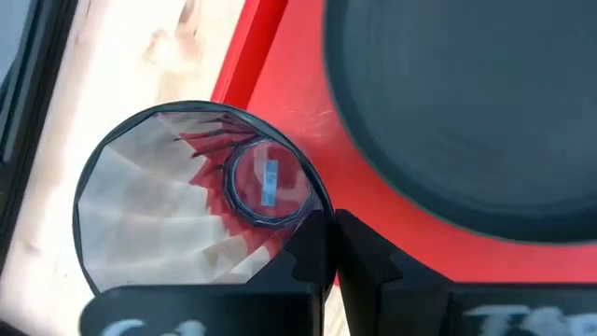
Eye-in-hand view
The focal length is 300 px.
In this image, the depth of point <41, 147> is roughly 26.8 cm.
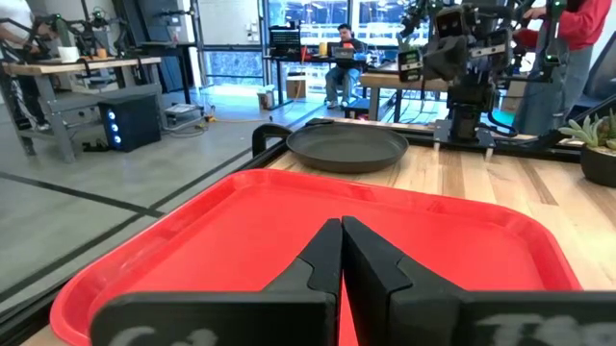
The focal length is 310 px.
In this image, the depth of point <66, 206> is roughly 207.4 cm.
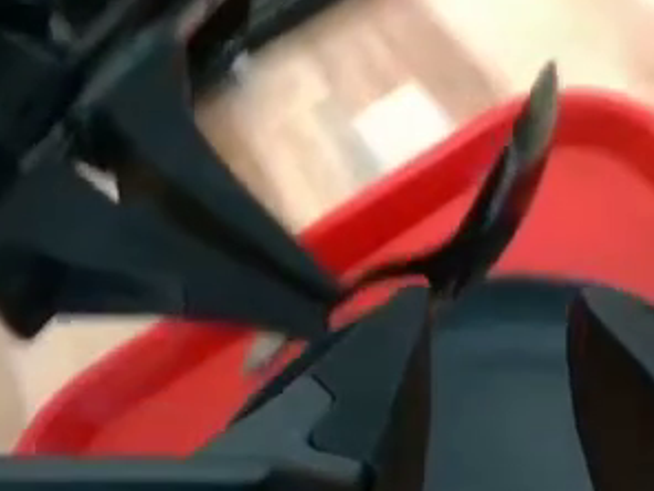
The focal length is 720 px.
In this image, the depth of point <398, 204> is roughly 33.5 cm.
